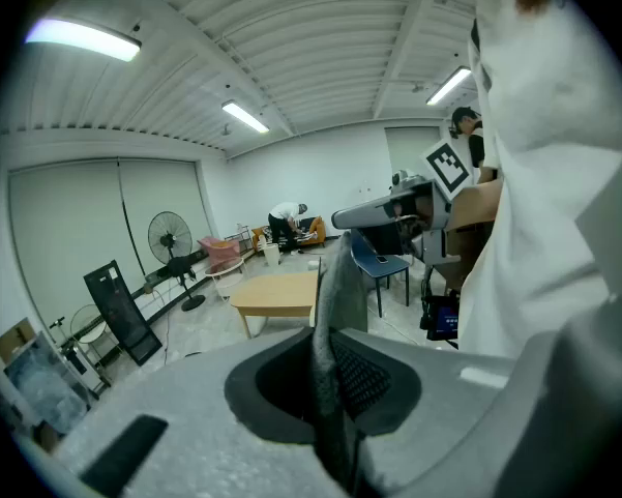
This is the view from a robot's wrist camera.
- pixel x=186, y=176 depth from viewpoint: 9 ft
- farther of pixel x=433, y=257 and pixel x=283, y=140: pixel x=283, y=140
- distance camera to pixel x=180, y=240: 7 ft
- range pixel x=283, y=140 to pixel x=180, y=240: 10 ft
- depth at pixel x=250, y=211: 13 ft
